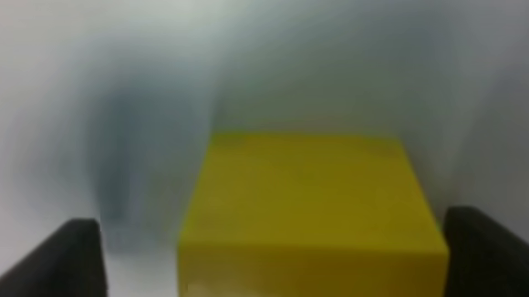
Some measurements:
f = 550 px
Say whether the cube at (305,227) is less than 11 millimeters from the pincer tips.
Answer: no
